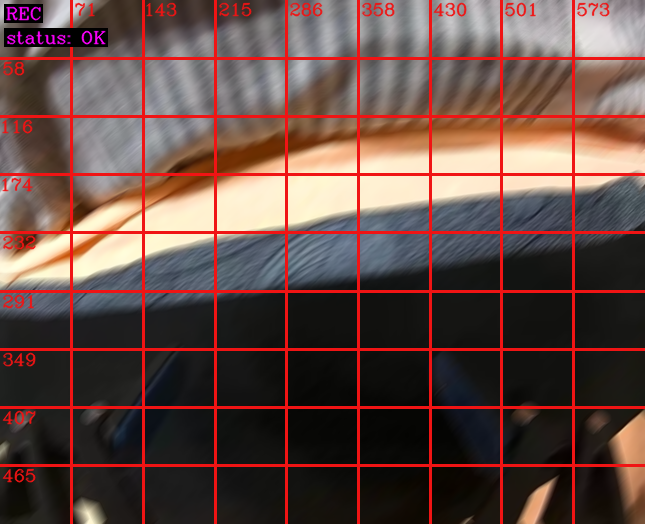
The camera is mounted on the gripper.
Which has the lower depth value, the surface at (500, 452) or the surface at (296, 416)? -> surface at (500, 452)
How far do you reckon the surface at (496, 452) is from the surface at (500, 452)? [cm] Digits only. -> 0.2
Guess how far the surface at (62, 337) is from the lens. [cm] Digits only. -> 18.8
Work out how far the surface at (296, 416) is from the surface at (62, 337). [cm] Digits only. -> 22.8
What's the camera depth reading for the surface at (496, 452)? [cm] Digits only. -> 6.1
